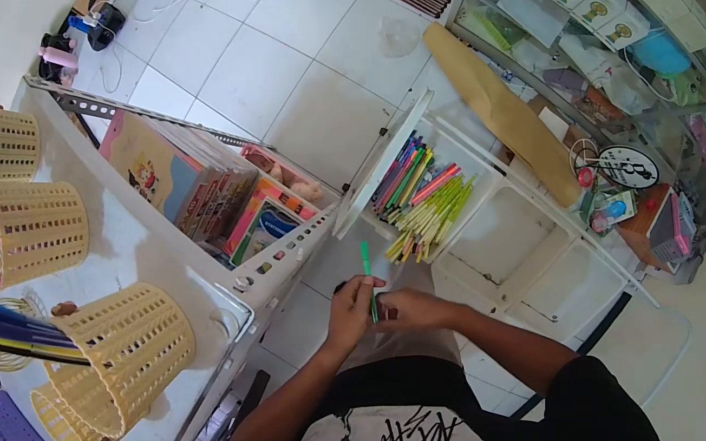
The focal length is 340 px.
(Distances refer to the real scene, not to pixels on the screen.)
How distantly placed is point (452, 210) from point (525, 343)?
17.84 inches

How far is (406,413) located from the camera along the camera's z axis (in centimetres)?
32.4

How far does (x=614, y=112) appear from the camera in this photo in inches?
35.87

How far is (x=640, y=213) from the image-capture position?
3.263 feet

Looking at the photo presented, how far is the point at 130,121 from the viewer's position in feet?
1.421

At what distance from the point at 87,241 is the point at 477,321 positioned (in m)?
0.520

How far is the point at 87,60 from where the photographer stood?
4.106 feet

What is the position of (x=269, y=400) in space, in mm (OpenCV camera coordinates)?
(-120, 268, 428)

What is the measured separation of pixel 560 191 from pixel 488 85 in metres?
0.507

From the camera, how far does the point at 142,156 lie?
439 millimetres

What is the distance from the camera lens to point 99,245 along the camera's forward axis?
227 mm

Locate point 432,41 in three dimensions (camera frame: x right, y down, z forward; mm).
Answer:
(304, -671, 1104)

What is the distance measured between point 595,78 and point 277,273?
1043 mm

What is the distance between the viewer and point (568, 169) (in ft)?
3.623

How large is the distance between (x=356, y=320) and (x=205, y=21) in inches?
56.33

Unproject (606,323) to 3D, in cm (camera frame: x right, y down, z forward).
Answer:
(122.2, 55.6, 122.6)

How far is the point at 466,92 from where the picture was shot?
1.129 m

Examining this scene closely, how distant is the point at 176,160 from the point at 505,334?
0.559m
